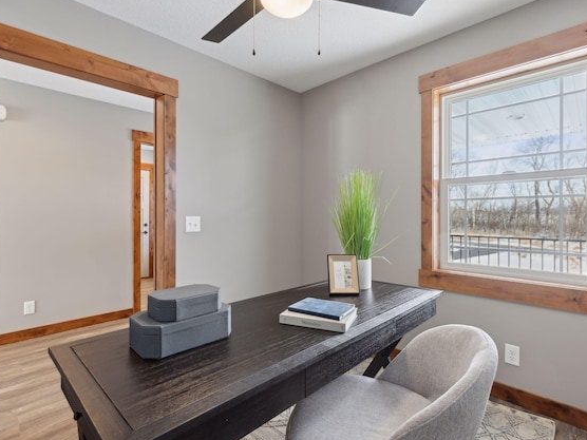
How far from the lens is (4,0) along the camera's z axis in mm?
1775

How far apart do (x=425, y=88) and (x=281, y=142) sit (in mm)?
1381

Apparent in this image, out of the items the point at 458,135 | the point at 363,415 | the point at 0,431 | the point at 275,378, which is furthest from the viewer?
the point at 458,135

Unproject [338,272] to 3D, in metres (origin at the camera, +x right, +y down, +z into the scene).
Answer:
(0.22, 0.26, 1.63)

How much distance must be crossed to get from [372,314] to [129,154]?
3.78 m

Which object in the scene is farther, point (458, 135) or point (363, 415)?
point (458, 135)

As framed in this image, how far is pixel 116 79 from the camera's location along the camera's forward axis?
7.13 feet

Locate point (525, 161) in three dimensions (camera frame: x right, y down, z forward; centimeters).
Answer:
(151, -38, 219)

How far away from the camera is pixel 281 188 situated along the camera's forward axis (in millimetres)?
3303

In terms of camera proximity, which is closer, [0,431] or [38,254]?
[0,431]

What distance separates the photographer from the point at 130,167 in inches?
159

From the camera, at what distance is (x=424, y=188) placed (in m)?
2.53

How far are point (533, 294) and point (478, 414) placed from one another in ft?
5.02

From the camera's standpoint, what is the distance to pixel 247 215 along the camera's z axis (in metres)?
3.03

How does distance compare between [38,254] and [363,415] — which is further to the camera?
[38,254]

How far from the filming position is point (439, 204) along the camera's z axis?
256 cm

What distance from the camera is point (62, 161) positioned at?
352cm

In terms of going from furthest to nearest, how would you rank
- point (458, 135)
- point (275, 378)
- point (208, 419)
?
point (458, 135)
point (275, 378)
point (208, 419)

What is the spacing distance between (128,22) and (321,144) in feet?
6.05

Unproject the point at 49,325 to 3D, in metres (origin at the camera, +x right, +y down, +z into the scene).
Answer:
(-2.53, 1.09, 3.41)

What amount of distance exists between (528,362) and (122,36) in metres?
3.36

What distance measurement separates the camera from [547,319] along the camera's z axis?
80.1 inches

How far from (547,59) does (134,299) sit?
447cm
